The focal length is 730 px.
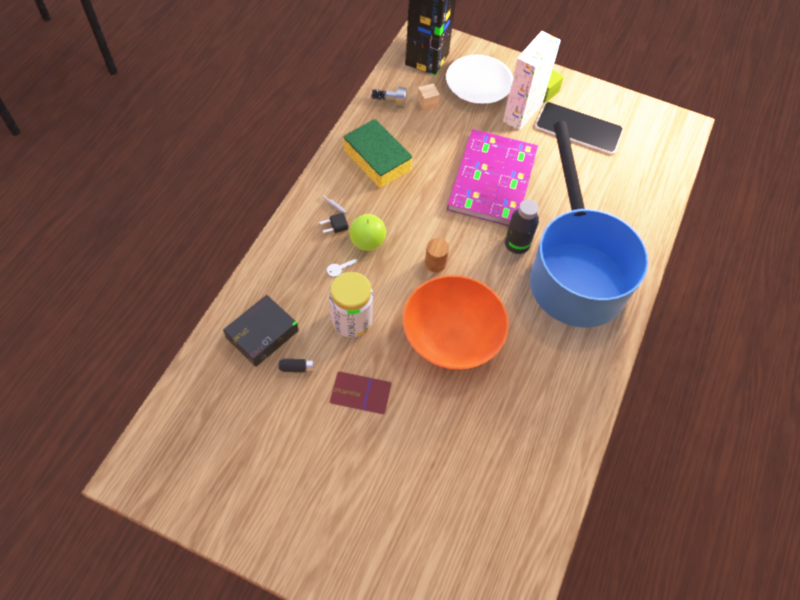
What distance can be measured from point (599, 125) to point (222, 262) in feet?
3.881

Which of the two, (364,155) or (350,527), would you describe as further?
(364,155)

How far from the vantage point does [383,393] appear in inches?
43.69

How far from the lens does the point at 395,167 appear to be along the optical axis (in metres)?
1.285

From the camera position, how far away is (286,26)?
263.4cm

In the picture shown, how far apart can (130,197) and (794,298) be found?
201.2cm

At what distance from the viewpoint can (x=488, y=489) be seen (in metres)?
1.044

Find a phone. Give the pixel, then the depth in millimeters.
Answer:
(581, 128), 1386 millimeters

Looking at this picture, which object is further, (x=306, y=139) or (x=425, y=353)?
(x=306, y=139)

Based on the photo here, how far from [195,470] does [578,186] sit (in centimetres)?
74.3

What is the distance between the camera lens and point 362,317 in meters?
1.103

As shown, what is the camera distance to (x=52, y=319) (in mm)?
2013

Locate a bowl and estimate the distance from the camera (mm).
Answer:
[455,322], 1172 mm

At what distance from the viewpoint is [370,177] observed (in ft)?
4.304

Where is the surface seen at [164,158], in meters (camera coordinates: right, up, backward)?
(-0.747, 0.449, -2.310)

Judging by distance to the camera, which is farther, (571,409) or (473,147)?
(473,147)

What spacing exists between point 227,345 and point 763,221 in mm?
1842

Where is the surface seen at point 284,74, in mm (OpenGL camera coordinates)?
(-399, 778, -2514)

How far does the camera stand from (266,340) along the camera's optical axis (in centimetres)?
111.3
